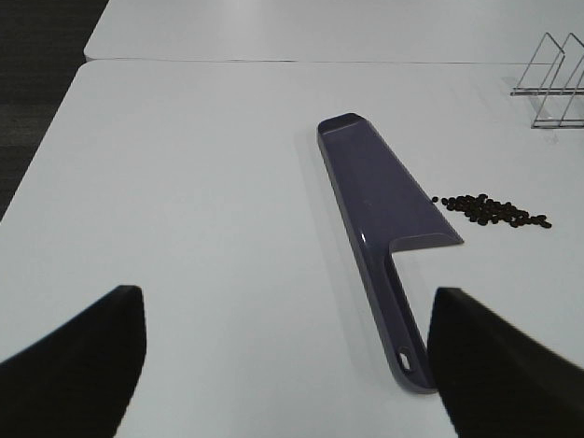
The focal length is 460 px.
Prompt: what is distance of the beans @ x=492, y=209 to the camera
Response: 15.6 in

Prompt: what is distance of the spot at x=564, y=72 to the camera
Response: 21.7 in

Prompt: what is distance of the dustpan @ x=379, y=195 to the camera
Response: 15.7 in

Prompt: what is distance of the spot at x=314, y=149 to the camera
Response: 17.6 in

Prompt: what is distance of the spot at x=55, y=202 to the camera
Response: 15.5 in

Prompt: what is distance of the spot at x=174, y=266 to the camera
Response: 14.0 in

